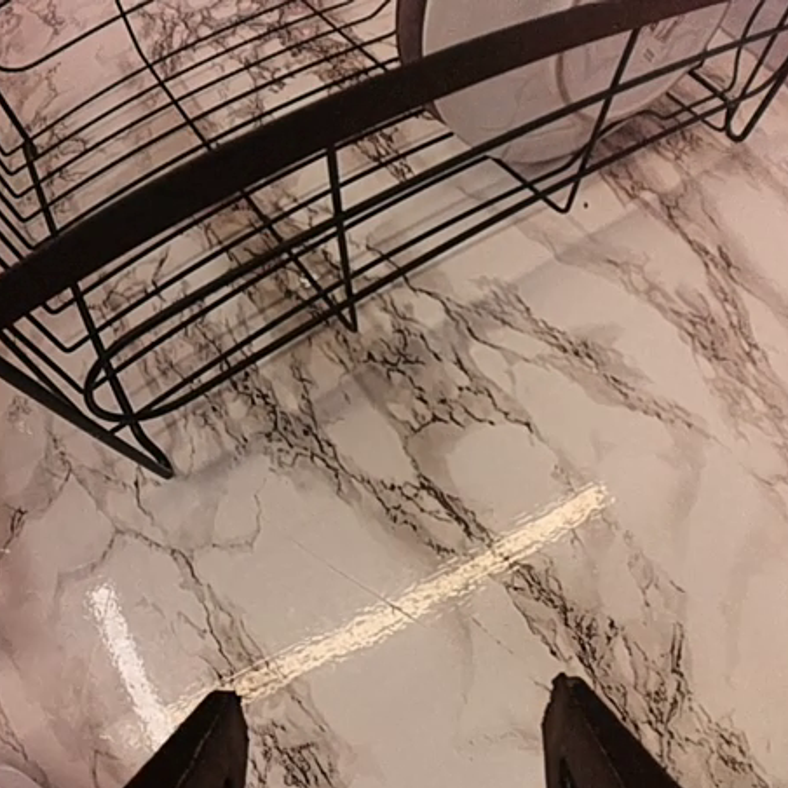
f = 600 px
Prompt: Suppose a toy car drives from the plate located at (536, 88) straight to the photo's right side. Does it have to cross the middle of the photo?
Response: no

Prompt: Does the part of the plate located at (536, 88) fall inside the right half of the frame?
Response: yes

